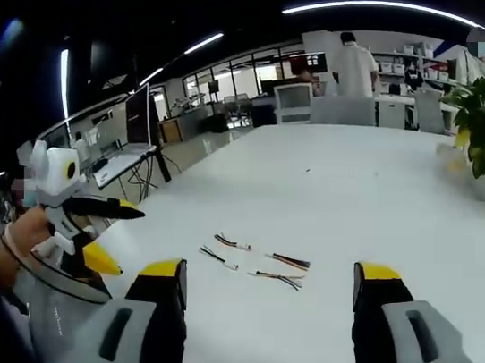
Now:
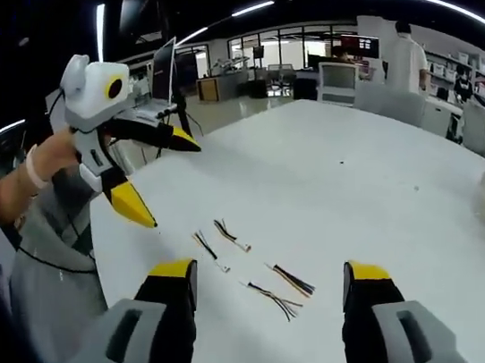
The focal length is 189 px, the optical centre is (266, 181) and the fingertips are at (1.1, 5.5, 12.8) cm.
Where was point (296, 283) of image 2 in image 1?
[295, 263]
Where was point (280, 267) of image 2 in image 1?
[278, 254]
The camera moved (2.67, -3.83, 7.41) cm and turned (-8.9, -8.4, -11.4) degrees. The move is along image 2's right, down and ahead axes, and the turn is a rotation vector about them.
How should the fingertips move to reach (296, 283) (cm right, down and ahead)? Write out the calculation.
In image 1: (295, 263)
Lens distortion: too large to triangulate
Estimated depth ≈ 22.6 cm
Right of the camera ≈ 4.0 cm
Down from the camera ≈ 13.8 cm
From the fingertips = (right, down, depth) - fingertips = (4.0, 13.8, 22.6) - (1.1, 5.5, 12.8) = (2.9, 8.3, 9.8) cm
Between the fingers? no
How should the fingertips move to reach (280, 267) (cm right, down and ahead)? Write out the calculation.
In image 1: (278, 254)
Lens distortion: small
Without the rotation = (278, 254) rotated by (8.9, 8.4, 11.4) degrees = (293, 226)
Disparity in y = 226 - 267 = -41 px
Pixels from centre = 226 - 181 = 45 px
Depth = (focal length · move down - pixels from centre · move ahead) / disparity = (189 · (-3.83) - 45 · 7.41) / (-41) = (-723.87 - 333.45) / (-41) = -1057.32 / (-41) = 25.8 cm
Right of the camera ≈ 2.0 cm
Down from the camera ≈ 12.8 cm
From the fingertips = (right, down, depth) - fingertips = (2.0, 12.8, 25.8) - (1.1, 5.5, 12.8) = (0.9, 7.3, 13.0) cm
Between the fingers? no
